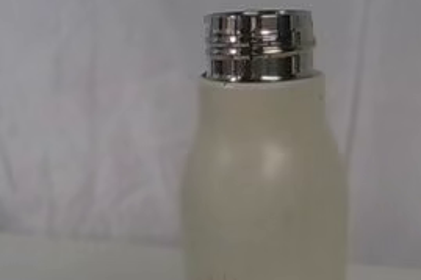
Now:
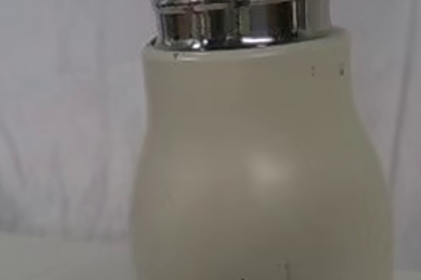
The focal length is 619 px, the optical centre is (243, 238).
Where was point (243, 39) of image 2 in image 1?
[262, 77]
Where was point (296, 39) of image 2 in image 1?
[294, 78]
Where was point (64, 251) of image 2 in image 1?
[55, 248]
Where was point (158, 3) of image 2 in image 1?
[211, 53]
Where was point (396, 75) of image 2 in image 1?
[346, 102]
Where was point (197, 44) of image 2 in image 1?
[234, 78]
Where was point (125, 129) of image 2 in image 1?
[112, 141]
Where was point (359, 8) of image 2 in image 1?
[316, 46]
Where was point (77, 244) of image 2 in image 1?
[66, 242]
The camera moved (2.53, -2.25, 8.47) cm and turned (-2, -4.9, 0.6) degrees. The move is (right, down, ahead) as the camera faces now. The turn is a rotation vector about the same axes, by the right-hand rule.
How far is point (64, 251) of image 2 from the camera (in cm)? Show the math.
In image 1: (55, 248)
Lens distortion: small
With the camera's turn undone = (55, 248) rotated by (2, 4.9, -0.6) degrees = (111, 228)
Shift in x = 111 - 64 = 47 px
Pixels from centre = 111 - 243 = -132 px
Depth = (focal length × move right - pixels from centre × move ahead) / shift = (619 × 2.53 - (-132) × 8.47) / 47 = (1566.07 - (-1118.04)) / 47 = 2684.11 / 47 = 57.1 cm
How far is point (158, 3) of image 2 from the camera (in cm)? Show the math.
In image 1: (211, 53)
Lens distortion: small
With the camera's turn undone = (211, 53) rotated by (2, 4.9, -0.6) degrees = (262, 29)
Shift in x = 262 - 158 = 104 px
Pixels from centre = 262 - 243 = 19 px
Depth = (focal length × move right - pixels from centre × move ahead) / shift = (619 × 2.53 - 19 × 8.47) / 104 = (1566.07 - 160.93) / 104 = 1405.14 / 104 = 13.5 cm
